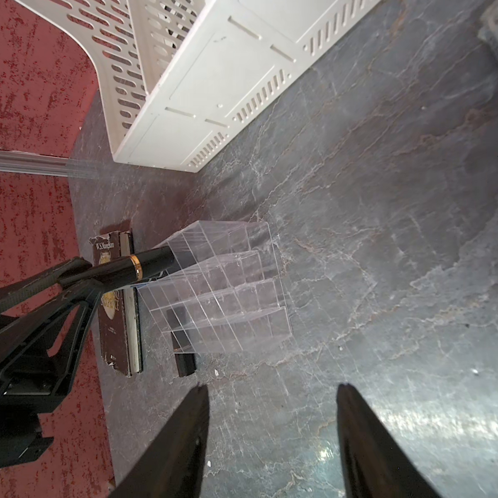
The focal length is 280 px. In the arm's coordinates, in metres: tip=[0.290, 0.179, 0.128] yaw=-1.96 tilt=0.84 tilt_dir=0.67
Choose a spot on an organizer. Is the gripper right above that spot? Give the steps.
Organizer: at (194, 63)
Where the gripper would land: (398, 317)
Error right in the picture ≈ -0.103 m
Error up in the picture ≈ 0.150 m
Picture right, in the arm's axes = (cos(yaw), sin(yaw)) = (cos(-1.96), sin(-1.96)) = (-0.379, -0.925)
Picture up, in the arm's axes = (-sin(yaw), cos(yaw)) = (0.925, -0.379)
Move = error right · picture right + error up · picture up = -0.103 · (-0.379, -0.925) + 0.150 · (0.925, -0.379) = (0.178, 0.038) m
Target = tip + move = (0.290, 0.179) + (0.178, 0.038) = (0.468, 0.217) m
Length of the move = √(0.178² + 0.038²) = 0.182 m
Lined up (within 0.02 m)? 0.182 ≥ 0.02, so no
